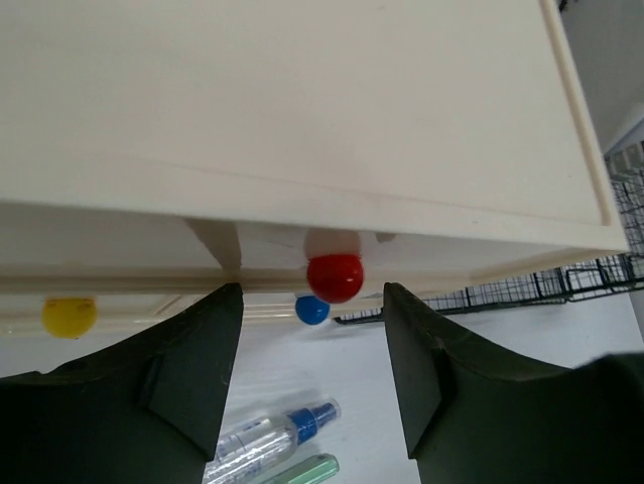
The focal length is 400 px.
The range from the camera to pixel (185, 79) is 77 mm.
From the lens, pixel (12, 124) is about 60 mm away.
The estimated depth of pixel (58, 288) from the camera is 116 mm.
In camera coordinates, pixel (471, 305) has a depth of 454 mm.
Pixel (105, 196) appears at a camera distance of 63 mm.
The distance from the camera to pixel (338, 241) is 103 mm.
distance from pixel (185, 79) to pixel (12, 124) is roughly 30 mm
